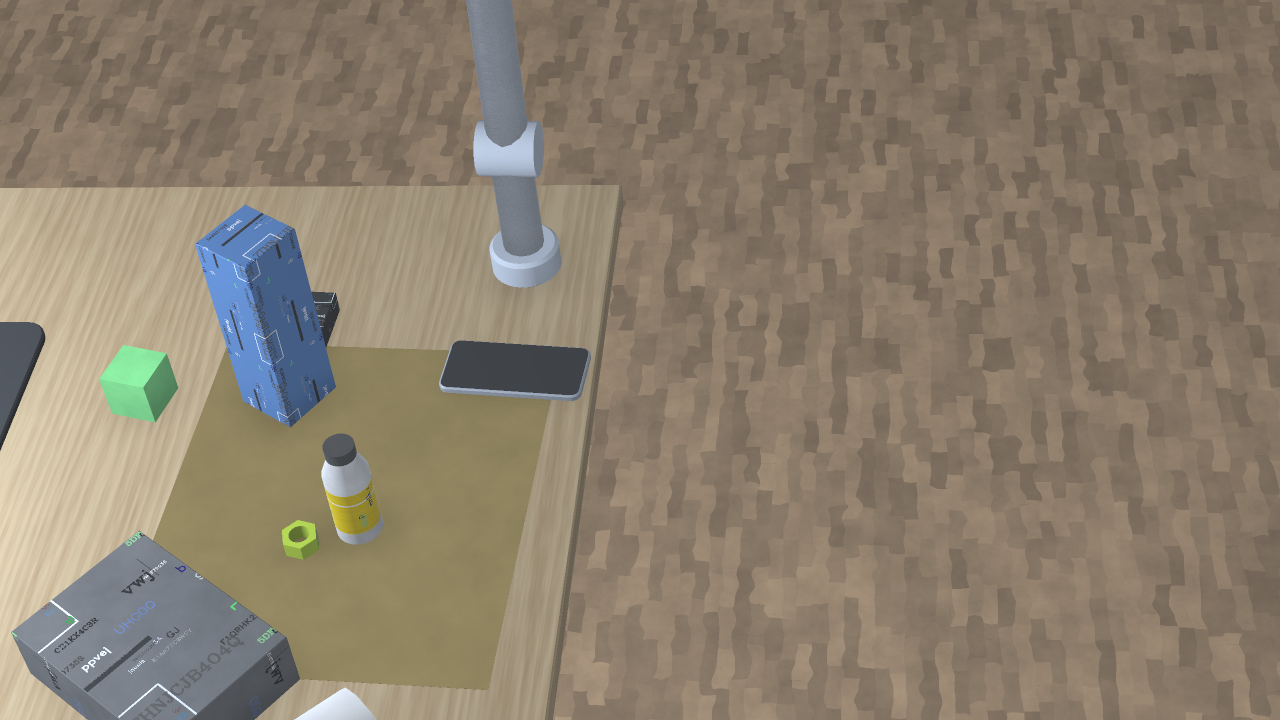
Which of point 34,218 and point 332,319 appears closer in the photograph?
point 332,319

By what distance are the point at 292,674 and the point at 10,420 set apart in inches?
19.22

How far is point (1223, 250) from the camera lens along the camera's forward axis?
3.35 m

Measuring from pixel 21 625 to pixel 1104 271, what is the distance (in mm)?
2056

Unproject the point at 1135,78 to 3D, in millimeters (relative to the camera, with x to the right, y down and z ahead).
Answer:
(910, -517, 3696)

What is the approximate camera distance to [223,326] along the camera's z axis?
200.9 cm

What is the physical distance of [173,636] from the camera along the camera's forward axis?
1794 mm

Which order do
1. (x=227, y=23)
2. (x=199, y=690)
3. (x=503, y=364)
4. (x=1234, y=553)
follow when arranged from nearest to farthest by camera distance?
(x=199, y=690)
(x=503, y=364)
(x=1234, y=553)
(x=227, y=23)

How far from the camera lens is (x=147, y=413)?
207.2cm

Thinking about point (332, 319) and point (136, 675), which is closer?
point (136, 675)

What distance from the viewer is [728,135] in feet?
12.04

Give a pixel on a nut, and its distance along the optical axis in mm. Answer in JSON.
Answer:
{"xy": [297, 533], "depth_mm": 1945}

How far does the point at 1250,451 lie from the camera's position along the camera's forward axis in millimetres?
3033

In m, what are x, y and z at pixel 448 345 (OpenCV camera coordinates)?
(-0.202, -0.015, 2.127)

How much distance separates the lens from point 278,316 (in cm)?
197.2

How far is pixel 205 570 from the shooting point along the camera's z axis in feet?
6.33

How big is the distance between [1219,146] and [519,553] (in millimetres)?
2061

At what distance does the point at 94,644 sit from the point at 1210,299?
6.807 ft

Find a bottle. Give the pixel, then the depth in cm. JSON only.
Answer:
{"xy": [350, 491], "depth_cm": 188.6}
